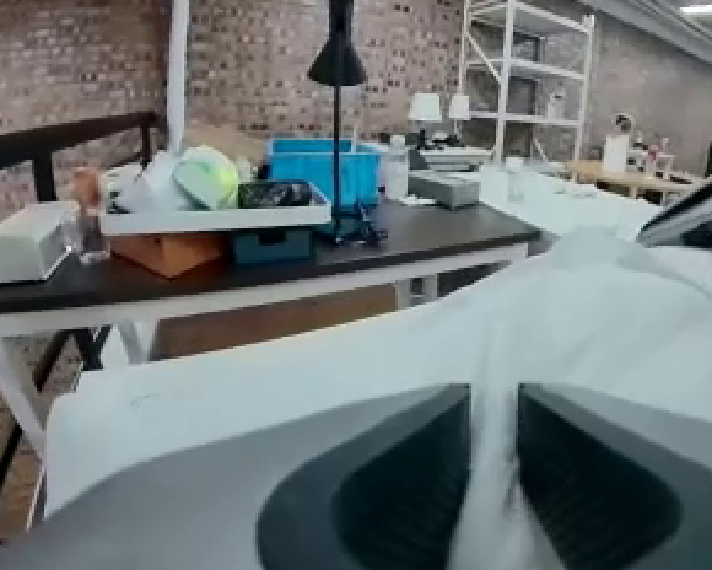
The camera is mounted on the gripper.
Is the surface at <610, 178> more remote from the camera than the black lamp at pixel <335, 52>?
yes
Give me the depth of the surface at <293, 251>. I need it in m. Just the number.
0.697
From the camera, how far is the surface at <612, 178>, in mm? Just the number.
1559
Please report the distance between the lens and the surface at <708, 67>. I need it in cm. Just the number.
344.4
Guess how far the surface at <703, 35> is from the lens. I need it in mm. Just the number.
2712
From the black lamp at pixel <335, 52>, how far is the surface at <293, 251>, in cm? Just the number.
40.4
